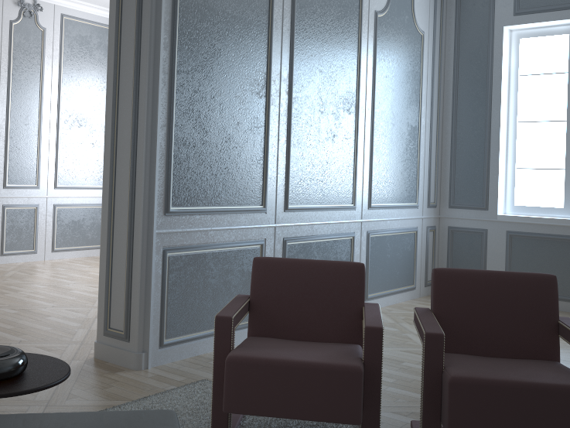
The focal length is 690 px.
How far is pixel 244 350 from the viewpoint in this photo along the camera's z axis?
2.34m

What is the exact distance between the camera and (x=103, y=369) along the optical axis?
329 cm

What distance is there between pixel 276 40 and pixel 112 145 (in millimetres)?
1237

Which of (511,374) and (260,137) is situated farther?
(260,137)

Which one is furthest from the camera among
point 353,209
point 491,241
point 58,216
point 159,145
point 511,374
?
point 58,216

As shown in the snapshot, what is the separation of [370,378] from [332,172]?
94.9 inches

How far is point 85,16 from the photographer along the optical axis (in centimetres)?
720

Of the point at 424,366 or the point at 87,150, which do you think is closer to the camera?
the point at 424,366

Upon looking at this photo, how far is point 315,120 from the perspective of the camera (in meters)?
4.39

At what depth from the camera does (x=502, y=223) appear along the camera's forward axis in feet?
18.7

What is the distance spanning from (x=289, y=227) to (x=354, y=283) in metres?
1.56

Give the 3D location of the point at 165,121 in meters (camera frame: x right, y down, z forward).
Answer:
(-0.59, -0.45, 3.32)

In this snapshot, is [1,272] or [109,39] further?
[1,272]

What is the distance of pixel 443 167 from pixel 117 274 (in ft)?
11.4

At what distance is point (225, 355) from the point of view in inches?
93.8

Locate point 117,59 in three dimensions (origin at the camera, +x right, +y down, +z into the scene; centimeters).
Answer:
(-84, -77, 335)

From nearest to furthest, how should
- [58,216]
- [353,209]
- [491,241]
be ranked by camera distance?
1. [353,209]
2. [491,241]
3. [58,216]

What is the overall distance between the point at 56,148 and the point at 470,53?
4.19 m

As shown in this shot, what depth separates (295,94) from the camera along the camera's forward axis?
4.19 metres

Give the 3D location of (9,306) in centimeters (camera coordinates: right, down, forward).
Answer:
(-189, 63, 465)

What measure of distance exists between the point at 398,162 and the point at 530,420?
3.38 m

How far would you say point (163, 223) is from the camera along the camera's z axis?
336 centimetres

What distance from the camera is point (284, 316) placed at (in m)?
2.71
